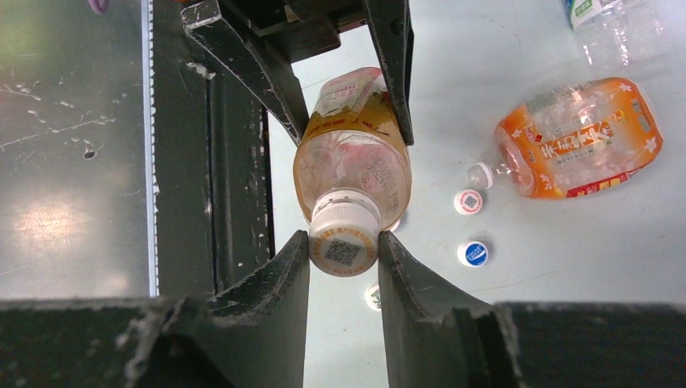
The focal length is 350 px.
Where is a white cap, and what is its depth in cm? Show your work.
Location: (346, 214)
Edge pixels: (340, 275), (347, 190)
Span in the image = sqrt((347 - 340)**2 + (275 - 190)**2) = 85 px
Actual span ~ 3.6 cm
Depth = focal length * actual span / span in the image = 350 * 3.6 / 85 = 14.8 cm
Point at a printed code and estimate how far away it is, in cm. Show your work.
Location: (341, 254)
Edge pixels: (329, 247), (355, 257)
Span in the image = sqrt((355 - 329)**2 + (257 - 247)**2) = 28 px
Actual span ~ 1.1 cm
Depth = focal length * actual span / span in the image = 350 * 1.1 / 28 = 13.8 cm
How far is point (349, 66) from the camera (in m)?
0.41
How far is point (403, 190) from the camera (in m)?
0.18
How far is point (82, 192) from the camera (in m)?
0.37
